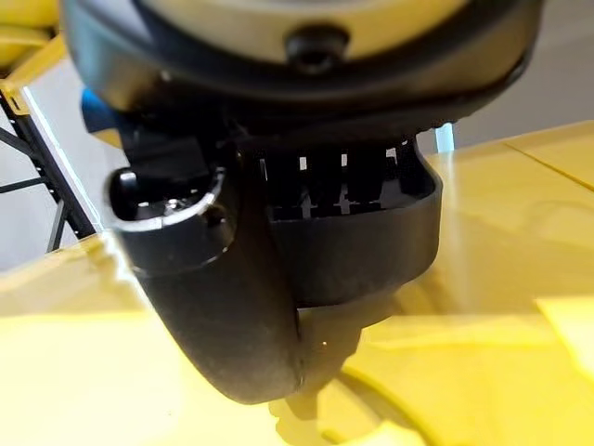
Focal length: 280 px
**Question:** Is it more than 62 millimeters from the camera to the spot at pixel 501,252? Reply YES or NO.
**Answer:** YES

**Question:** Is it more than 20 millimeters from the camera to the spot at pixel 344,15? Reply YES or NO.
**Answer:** YES

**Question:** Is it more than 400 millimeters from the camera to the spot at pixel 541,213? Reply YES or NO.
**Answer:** NO

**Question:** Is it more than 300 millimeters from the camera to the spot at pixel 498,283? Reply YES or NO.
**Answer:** NO

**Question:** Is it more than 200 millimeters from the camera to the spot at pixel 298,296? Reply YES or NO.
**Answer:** NO

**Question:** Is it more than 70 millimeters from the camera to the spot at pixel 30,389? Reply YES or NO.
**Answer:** YES

